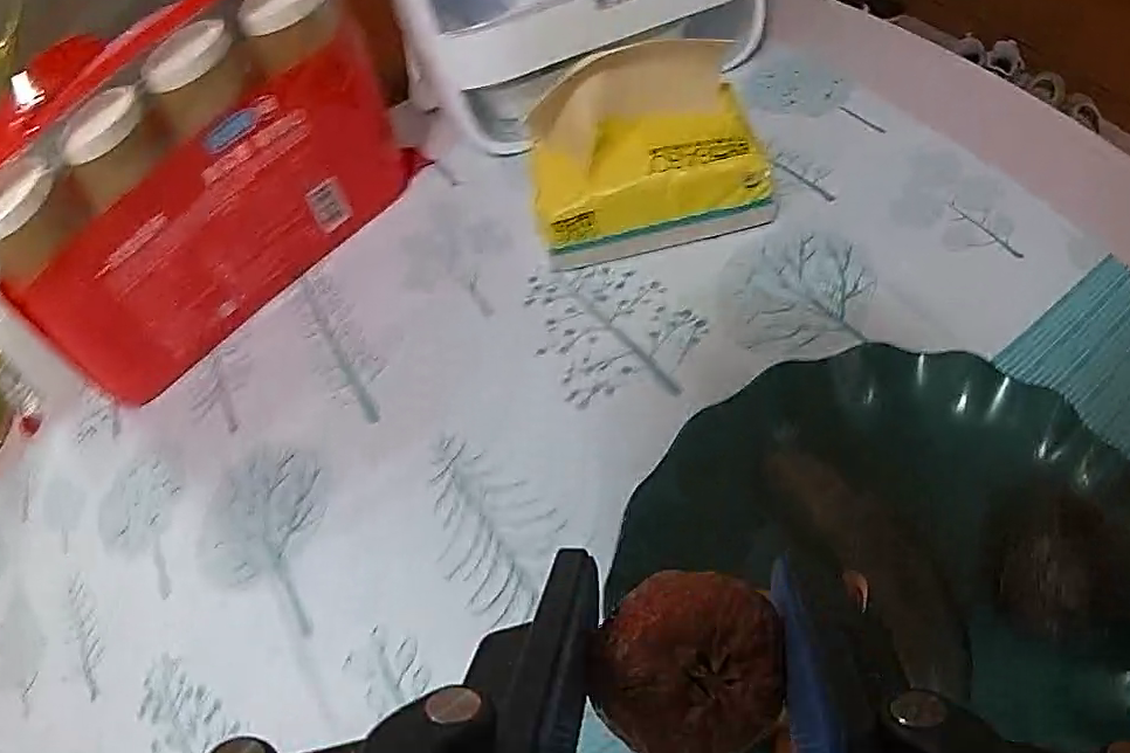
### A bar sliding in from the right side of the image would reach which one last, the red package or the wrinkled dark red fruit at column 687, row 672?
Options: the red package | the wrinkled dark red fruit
the red package

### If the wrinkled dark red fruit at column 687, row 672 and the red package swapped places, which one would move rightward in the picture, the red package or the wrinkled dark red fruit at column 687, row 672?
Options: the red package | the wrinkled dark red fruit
the red package

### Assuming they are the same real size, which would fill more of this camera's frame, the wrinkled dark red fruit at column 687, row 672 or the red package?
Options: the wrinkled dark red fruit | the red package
the wrinkled dark red fruit

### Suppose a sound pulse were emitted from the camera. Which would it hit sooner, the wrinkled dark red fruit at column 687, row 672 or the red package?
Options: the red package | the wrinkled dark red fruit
the wrinkled dark red fruit

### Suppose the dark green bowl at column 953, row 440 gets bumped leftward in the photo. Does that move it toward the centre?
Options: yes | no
yes

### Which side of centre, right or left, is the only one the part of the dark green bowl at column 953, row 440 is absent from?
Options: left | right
left

